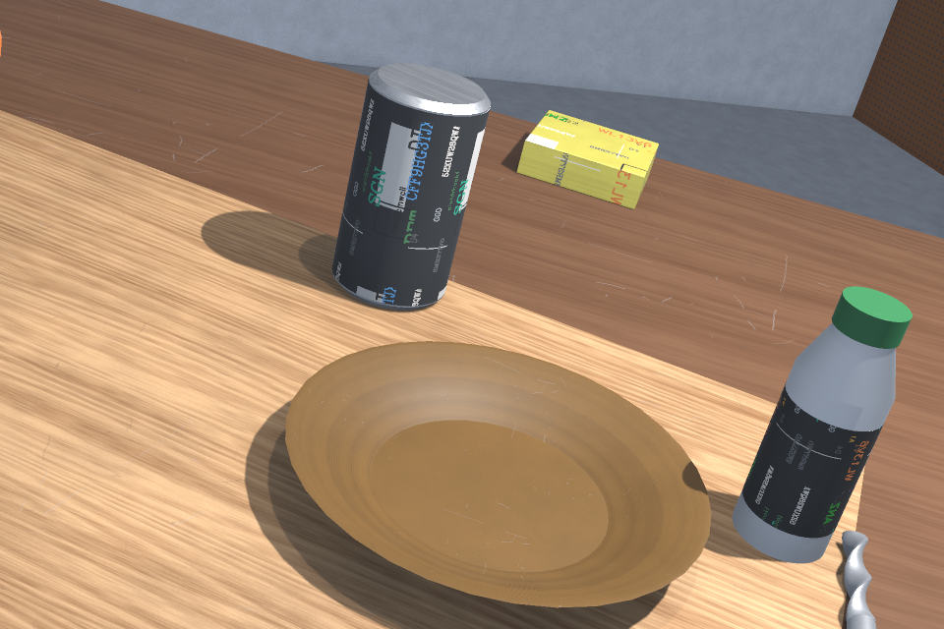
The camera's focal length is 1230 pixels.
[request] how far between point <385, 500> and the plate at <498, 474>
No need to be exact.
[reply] 61 millimeters
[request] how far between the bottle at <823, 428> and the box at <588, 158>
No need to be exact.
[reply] 407 millimeters
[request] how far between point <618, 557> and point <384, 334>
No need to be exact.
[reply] 197 millimeters
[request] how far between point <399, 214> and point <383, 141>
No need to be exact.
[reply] 40 millimeters
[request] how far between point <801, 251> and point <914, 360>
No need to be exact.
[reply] 149 millimeters
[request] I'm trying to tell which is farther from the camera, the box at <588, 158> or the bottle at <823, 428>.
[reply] the box
